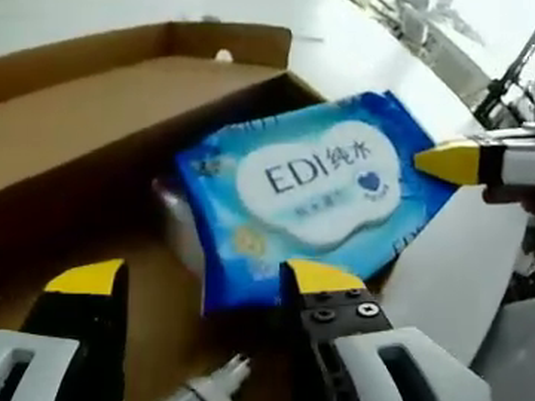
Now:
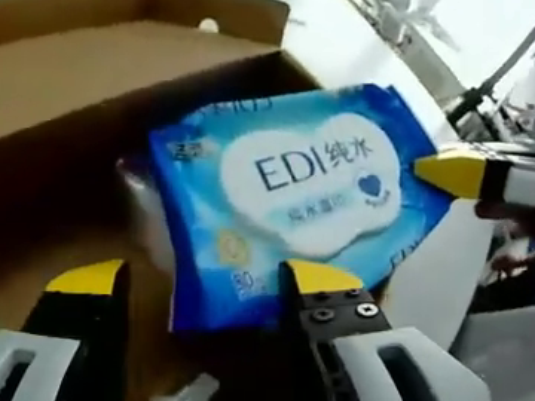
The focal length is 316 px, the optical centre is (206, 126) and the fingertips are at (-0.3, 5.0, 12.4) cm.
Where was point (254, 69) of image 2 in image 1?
[264, 91]
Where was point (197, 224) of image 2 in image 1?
[218, 224]
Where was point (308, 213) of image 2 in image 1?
[313, 209]
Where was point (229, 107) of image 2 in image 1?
[240, 128]
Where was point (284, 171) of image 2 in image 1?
[290, 176]
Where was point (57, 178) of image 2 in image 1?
[100, 197]
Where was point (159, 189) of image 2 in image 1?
[189, 200]
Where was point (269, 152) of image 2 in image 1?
[277, 161]
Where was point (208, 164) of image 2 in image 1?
[226, 176]
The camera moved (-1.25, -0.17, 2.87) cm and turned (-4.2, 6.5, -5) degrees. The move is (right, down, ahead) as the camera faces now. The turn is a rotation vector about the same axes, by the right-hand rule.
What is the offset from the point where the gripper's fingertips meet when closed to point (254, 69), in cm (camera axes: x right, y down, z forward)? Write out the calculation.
Same point in image 1: (264, 91)
Lens distortion: small
With the camera's turn undone = (264, 91) rotated by (4.2, -6.5, 5) degrees = (232, 72)
Shift in x = 232 - 254 = -22 px
Pixels from centre = 232 - 206 = 26 px
Depth = (focal length * move right - pixels from centre * move ahead) / shift = (316 * (-1.25) - 26 * 2.87) / (-22) = (-395 - 74.62) / (-22) = -469.62 / (-22) = 21.3 cm
Right of the camera = (x - centre x) * depth / focal length = (254 - 206) * 21.3 / 316 = 3.2 cm
Down from the camera = (y - centre y) * depth / focal length = (69 - 126) * 21.3 / 316 = -3.8 cm
Offset = (right, down, depth) - fingertips = (3.2, -3.8, 21.3) - (-0.3, 5.0, 12.4) = (3.5, -8.8, 8.9) cm
Would closing now pinch that exact spot? no
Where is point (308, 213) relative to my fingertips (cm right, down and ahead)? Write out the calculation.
Same point in image 1: (313, 209)
Lens distortion: small
With the camera's turn undone = (313, 209) rotated by (4.2, -6.5, 5) degrees = (267, 190)
Shift in x = 267 - 308 = -41 px
Pixels from centre = 267 - 206 = 61 px
Depth = (focal length * move right - pixels from centre * move ahead) / shift = (316 * (-1.25) - 61 * 2.87) / (-41) = (-395 - 175.07) / (-41) = -570.07 / (-41) = 13.9 cm
Right of the camera ≈ 4.8 cm
Down from the camera ≈ 4.1 cm
Offset = (right, down, depth) - fingertips = (4.8, 4.1, 13.9) - (-0.3, 5.0, 12.4) = (5.1, -0.9, 1.5) cm
Would closing now pinch that exact spot? no
